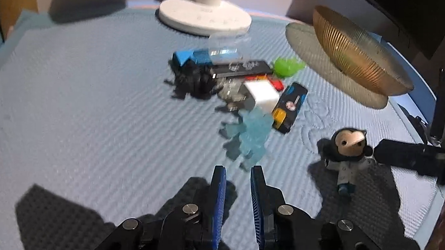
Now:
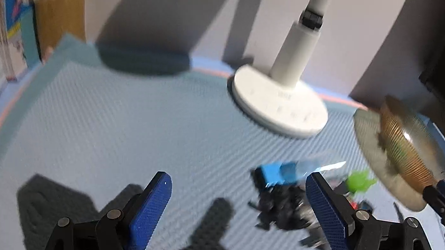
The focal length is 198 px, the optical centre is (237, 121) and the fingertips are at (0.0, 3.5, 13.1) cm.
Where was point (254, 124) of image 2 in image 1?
[177, 32]
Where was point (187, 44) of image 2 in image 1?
out of view
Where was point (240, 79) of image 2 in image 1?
[165, 4]
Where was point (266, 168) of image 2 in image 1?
[180, 53]
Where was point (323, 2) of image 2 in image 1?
out of view
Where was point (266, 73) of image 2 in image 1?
out of view
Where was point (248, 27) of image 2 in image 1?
out of view
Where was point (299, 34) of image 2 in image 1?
out of view
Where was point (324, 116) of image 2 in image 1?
[247, 20]
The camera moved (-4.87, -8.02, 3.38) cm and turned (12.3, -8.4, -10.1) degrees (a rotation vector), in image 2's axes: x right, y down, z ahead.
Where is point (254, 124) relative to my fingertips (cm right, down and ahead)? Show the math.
Same point in image 1: (177, 32)
Lens distortion: too large to triangulate
Depth ≈ 23.9 cm
Right of the camera = (x − centre x) × depth ÷ focal length = (254 − 237) × 23.9 ÷ 198 = 2.1 cm
Down from the camera = (y − centre y) × depth ÷ focal length = (124 − 121) × 23.9 ÷ 198 = 0.4 cm
From the fingertips = (right, down, depth) − fingertips = (2.1, 0.4, 23.9) − (0.0, 3.5, 13.1) = (2.1, -3.1, 10.8) cm
Between the fingers? no
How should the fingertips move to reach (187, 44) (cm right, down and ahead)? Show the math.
Same point in image 1: out of view, so can't triangulate
Depth ≈ 32.0 cm
Right of the camera ≈ -8.8 cm
Down from the camera ≈ -13.5 cm
From the fingertips = (right, down, depth) − fingertips = (-8.8, -13.5, 32.0) − (0.0, 3.5, 13.1) = (-8.8, -17.0, 18.9) cm
Between the fingers? no
